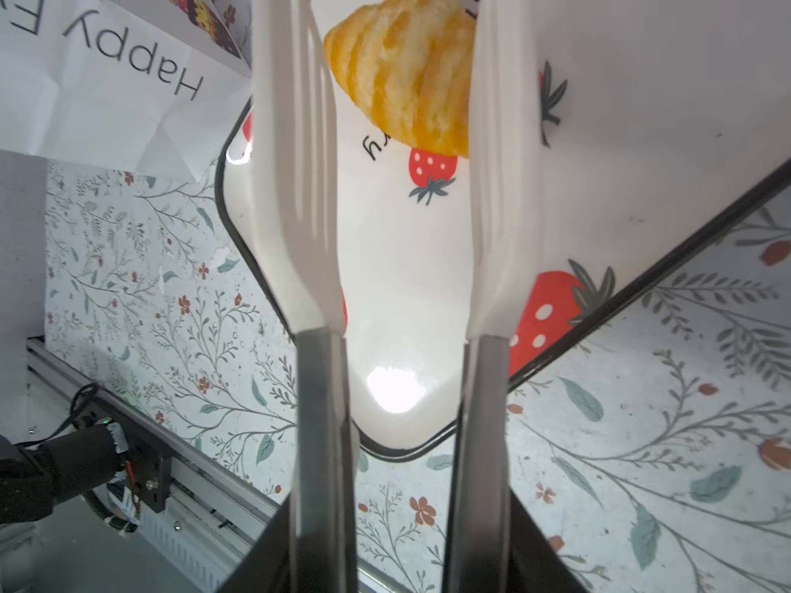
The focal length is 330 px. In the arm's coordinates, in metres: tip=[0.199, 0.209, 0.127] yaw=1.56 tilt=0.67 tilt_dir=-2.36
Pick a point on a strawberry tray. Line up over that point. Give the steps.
Strawberry tray: at (404, 287)
Spot straight below the gripper: (495, 378)
Offset right in the picture: about -0.057 m
Offset up in the picture: about 0.049 m
Picture right, in the arm's axes = (cos(yaw), sin(yaw)) = (cos(1.56), sin(1.56)) = (0.011, 1.000)
Picture up, in the arm's axes = (-sin(yaw), cos(yaw)) = (-1.000, 0.011)
Move = offset right * picture right + offset up * picture up = -0.057 * (0.011, 1.000) + 0.049 * (-1.000, 0.011) = (-0.050, -0.056) m
Target = tip + move = (0.199, 0.209) + (-0.050, -0.056) = (0.149, 0.153) m
Distance to move = sqrt((-0.050)^2 + (-0.056)^2) = 0.075 m
Lined up already (within 0.02 m)? 0.075 >= 0.02, so no
